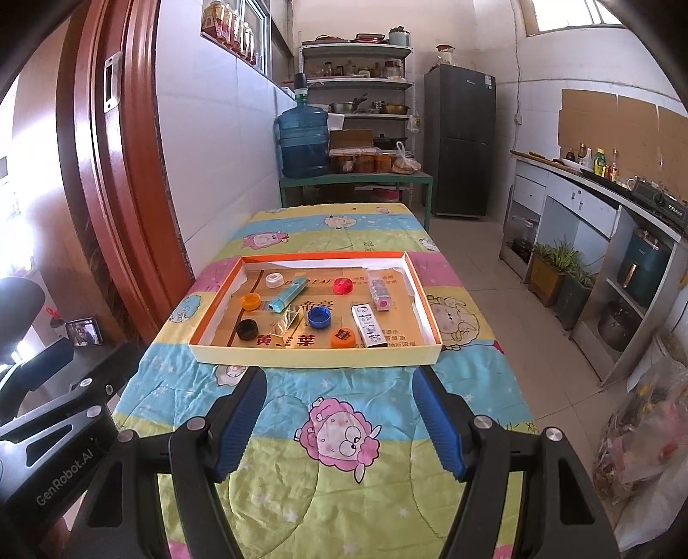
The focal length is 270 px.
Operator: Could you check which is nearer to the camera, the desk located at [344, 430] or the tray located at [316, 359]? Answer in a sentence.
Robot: Between the tray located at [316, 359] and the desk located at [344, 430], the nearer to the camera turns out to be the desk.
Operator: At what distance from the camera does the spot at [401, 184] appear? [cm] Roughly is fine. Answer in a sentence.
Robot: The camera is separated from the spot at [401, 184] by 225 cm.
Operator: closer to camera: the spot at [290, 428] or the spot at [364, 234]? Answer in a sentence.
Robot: Looking at the spot at [290, 428] and the spot at [364, 234], the camera sits closer to the spot at [290, 428].
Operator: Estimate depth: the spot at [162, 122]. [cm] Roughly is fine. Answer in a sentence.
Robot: The z-distance from the camera to the spot at [162, 122] is 30 cm.
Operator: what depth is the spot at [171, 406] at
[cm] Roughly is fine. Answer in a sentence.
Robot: The spot at [171, 406] appears at a camera distance of 24 cm.
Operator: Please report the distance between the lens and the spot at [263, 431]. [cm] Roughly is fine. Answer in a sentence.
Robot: The spot at [263, 431] appears at a camera distance of 23 cm.
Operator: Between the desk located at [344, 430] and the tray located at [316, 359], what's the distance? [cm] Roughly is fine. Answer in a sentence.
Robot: The distance separating the desk located at [344, 430] and the tray located at [316, 359] is roughly 8 cm.
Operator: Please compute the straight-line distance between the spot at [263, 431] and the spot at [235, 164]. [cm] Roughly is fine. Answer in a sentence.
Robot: The segment joining the spot at [263, 431] and the spot at [235, 164] has a length of 74 cm.
